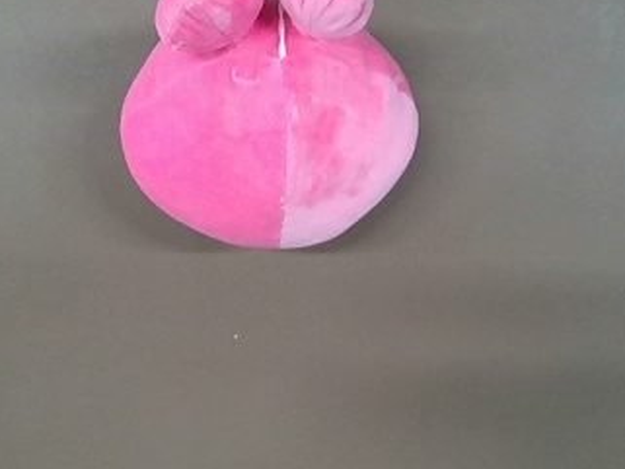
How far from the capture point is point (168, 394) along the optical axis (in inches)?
22.66

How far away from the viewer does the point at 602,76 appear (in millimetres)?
567

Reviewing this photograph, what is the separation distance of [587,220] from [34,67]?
426 millimetres

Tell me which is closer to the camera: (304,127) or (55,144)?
(304,127)

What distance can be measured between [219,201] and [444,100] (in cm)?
20.6

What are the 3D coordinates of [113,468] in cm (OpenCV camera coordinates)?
(-15.5, 18.2, 58.1)

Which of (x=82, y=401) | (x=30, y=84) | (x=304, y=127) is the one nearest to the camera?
(x=304, y=127)

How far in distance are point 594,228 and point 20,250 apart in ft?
1.42

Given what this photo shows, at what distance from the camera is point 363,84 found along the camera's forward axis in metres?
0.43

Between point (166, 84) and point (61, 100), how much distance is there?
0.470ft

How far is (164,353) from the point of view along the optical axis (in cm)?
57.1

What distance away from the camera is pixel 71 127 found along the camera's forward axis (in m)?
0.54

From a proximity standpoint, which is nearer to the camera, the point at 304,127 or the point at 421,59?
the point at 304,127

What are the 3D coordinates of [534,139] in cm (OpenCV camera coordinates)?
(16.4, -7.1, 56.9)

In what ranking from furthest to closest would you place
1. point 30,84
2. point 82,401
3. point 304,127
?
point 82,401, point 30,84, point 304,127

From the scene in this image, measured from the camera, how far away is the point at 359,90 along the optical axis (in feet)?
1.40

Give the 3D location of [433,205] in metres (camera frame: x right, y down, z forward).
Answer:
(0.090, -0.022, 0.571)

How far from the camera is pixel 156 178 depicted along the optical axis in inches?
18.19

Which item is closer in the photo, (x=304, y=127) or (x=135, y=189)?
(x=304, y=127)

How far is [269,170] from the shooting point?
1.386 ft

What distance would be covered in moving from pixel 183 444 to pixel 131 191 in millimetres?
200

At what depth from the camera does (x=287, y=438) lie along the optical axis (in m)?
0.59

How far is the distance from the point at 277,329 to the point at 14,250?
0.21m
